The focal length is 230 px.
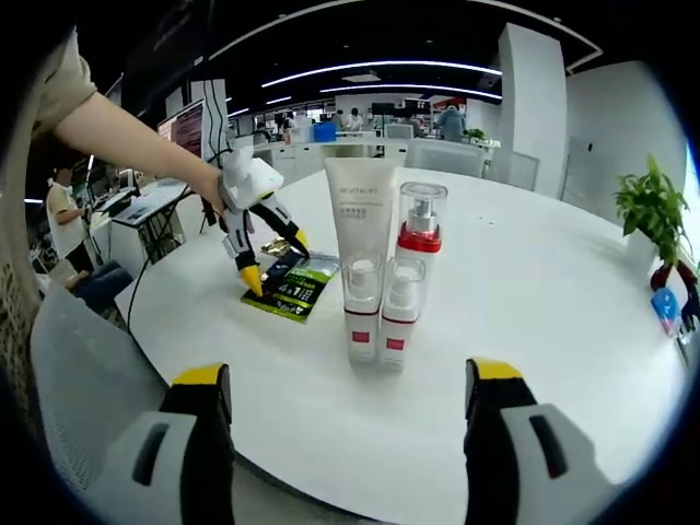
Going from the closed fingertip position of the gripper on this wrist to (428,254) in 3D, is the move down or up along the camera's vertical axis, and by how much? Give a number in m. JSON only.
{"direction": "up", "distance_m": 0.062}

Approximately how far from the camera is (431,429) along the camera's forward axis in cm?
15.4

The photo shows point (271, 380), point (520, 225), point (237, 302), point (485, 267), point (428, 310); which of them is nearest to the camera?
point (271, 380)

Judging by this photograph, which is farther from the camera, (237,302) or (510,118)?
(510,118)

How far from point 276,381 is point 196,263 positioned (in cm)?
33.8

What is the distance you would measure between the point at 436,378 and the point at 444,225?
36.7cm

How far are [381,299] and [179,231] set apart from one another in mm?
2130

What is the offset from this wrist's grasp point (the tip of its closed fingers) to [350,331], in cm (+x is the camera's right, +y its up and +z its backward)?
(-0.9, -0.4, -6.3)

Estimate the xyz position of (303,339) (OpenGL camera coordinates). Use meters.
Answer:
(-0.051, -0.090, -0.253)

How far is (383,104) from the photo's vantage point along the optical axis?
13.486 ft

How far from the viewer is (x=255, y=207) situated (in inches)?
12.90

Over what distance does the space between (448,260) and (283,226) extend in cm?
28.2

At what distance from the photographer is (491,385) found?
7.1cm

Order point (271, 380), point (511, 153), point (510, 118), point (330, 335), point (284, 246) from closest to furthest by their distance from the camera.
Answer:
1. point (271, 380)
2. point (330, 335)
3. point (284, 246)
4. point (511, 153)
5. point (510, 118)

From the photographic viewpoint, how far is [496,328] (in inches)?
9.36

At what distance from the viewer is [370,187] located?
0.587 feet

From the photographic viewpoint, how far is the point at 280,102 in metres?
4.66

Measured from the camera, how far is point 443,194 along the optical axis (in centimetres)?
16.1

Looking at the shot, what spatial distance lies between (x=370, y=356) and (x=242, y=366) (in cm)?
14.2

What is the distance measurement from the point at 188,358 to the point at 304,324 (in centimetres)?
16.2

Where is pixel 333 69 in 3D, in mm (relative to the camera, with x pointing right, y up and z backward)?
(-297, 3973, -3499)

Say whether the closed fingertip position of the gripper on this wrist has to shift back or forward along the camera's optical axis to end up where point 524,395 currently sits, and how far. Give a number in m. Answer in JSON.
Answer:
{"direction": "back", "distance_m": 0.069}

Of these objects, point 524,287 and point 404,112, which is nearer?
point 524,287

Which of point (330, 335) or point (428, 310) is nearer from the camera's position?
point (330, 335)

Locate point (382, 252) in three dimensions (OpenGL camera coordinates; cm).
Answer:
(3.1, 0.9, -20.5)

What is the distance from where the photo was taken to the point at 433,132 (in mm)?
3560

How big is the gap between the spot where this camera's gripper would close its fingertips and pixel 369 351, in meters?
0.08
